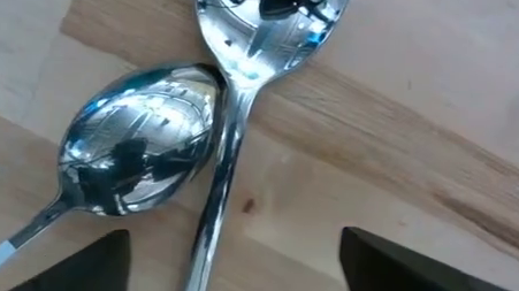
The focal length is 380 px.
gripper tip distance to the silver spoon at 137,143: 0.043 m
